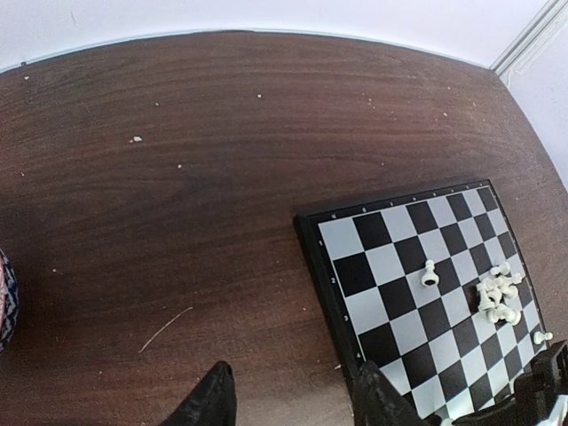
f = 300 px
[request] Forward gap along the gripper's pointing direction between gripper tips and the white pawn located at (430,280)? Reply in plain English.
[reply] About 143 millimeters.
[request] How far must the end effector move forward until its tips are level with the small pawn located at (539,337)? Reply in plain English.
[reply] Approx. 118 millimeters.
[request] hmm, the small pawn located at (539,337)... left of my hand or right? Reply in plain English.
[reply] Right, I think.
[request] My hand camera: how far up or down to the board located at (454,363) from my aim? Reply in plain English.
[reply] About 127 millimeters down.
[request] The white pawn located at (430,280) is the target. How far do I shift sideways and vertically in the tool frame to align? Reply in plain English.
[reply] Shift 123 millimeters right and 64 millimeters down.
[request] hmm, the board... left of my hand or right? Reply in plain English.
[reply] My answer: right.
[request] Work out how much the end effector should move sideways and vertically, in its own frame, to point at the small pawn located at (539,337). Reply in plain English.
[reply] It's 298 millimeters right and 149 millimeters down.
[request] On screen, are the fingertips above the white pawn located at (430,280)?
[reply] Nope.
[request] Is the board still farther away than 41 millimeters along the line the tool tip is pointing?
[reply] yep
